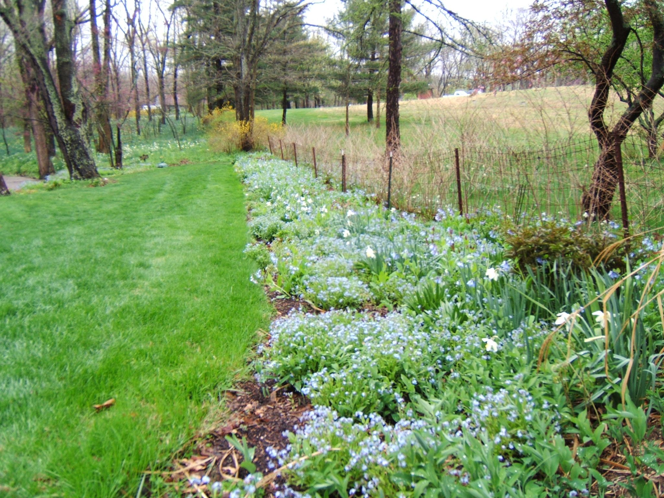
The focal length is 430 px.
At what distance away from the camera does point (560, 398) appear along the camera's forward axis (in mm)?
1953

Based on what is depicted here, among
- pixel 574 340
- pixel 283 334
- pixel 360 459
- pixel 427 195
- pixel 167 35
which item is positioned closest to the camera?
pixel 360 459

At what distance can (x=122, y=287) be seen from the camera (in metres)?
4.07

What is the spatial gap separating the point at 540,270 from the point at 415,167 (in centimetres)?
388

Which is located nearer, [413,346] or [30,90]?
[413,346]

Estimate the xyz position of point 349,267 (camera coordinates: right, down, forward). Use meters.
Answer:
(0.17, 0.18, 4.13)

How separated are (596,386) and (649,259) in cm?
145

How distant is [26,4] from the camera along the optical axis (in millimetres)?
12961

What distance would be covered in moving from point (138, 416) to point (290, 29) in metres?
28.2

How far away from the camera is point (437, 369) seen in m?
2.57

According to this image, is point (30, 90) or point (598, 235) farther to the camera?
point (30, 90)

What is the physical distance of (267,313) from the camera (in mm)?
3602

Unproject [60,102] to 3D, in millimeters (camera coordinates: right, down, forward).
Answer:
(-7919, -4269, 12414)

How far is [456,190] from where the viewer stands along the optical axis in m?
6.34

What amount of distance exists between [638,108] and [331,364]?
5.16 m

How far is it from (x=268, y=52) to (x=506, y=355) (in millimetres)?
23587

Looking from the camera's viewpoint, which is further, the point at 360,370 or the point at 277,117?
the point at 277,117

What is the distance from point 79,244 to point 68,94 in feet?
30.1

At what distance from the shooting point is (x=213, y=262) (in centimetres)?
493

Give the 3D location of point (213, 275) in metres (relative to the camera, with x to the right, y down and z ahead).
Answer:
(-1.24, 0.28, 4.46)

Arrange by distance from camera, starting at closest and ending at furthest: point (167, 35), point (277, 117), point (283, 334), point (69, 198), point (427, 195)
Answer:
point (283, 334) < point (427, 195) < point (69, 198) < point (167, 35) < point (277, 117)

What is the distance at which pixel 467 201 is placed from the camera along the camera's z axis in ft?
19.2

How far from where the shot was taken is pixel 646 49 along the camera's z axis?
7211mm
